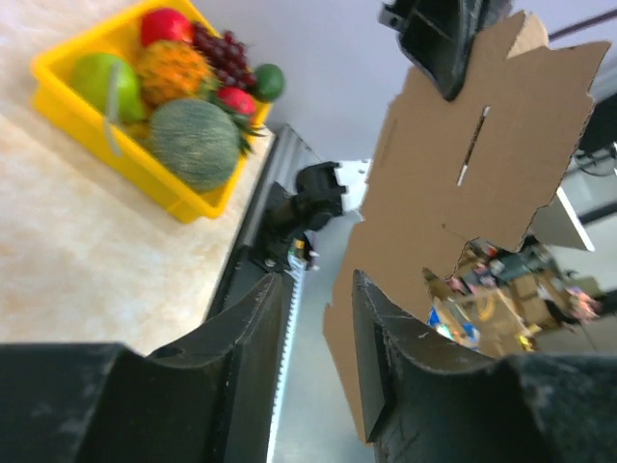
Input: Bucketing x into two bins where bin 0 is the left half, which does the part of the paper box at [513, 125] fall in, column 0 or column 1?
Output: Column 1.
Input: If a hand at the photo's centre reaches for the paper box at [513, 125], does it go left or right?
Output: Right.
